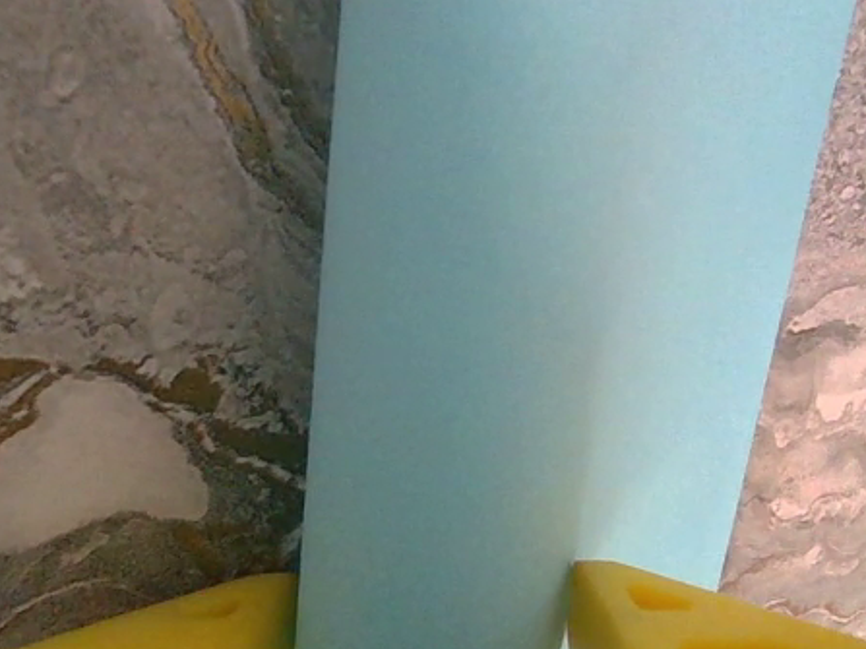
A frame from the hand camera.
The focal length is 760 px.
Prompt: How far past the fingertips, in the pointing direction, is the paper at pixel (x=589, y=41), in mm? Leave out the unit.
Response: 22

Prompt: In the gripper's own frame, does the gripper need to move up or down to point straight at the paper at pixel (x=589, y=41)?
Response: up

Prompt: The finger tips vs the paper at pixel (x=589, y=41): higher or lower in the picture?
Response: lower

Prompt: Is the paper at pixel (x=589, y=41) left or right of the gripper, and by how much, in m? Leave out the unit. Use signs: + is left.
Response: -0.018

